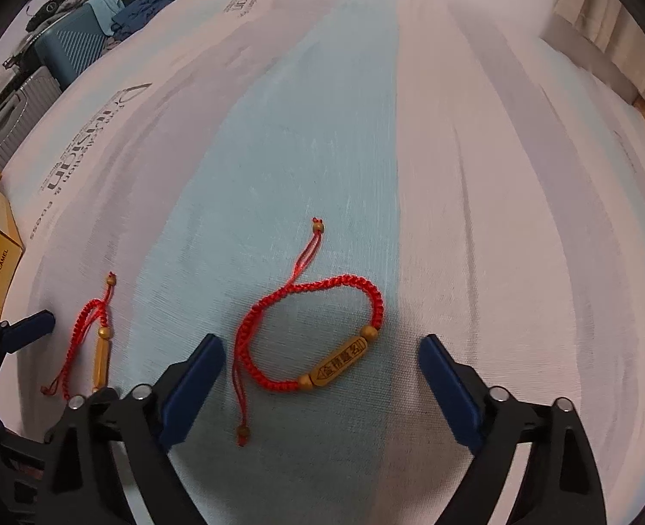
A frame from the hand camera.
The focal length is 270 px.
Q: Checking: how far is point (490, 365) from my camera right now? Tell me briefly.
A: Roughly 114 millimeters from the viewpoint.
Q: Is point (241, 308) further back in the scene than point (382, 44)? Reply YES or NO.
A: NO
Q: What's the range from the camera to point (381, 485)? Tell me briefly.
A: 90 millimeters from the camera.
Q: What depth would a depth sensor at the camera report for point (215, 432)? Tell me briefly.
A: Somewhere near 101 millimeters.
